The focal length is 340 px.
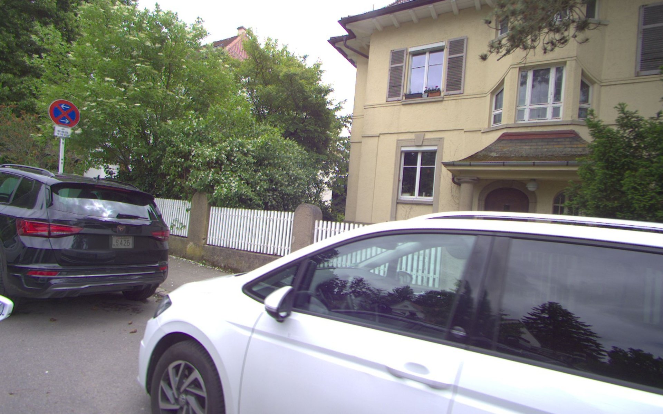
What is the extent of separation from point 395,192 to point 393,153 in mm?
1315

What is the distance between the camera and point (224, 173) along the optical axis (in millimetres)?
7670

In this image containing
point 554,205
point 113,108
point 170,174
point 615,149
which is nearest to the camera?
point 615,149

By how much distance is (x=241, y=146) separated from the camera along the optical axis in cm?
766

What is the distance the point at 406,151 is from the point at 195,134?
6881 millimetres

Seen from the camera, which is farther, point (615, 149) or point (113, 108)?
point (113, 108)

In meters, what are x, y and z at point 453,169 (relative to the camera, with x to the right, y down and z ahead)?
(3.32, -1.24, 9.40)

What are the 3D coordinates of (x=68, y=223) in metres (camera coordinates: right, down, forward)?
(-2.79, 0.07, 3.59)

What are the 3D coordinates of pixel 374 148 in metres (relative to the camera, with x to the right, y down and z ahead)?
(1.50, -2.34, 12.22)

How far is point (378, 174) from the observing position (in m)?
12.1

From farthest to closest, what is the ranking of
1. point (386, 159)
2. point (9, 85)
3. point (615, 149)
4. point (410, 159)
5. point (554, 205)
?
point (9, 85), point (410, 159), point (386, 159), point (554, 205), point (615, 149)

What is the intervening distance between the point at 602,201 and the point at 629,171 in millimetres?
589

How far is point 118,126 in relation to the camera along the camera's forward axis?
937 cm

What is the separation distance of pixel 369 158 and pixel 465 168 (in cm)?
398

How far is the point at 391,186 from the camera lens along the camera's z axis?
11.9 meters

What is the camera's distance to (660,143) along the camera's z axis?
14.6ft

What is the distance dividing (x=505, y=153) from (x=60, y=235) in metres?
9.55

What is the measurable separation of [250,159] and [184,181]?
76.5 inches

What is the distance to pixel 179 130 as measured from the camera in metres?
9.50

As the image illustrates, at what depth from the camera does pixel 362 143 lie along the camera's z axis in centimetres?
1243

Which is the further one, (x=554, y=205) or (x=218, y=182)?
(x=554, y=205)

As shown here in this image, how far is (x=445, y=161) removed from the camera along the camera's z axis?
1094cm
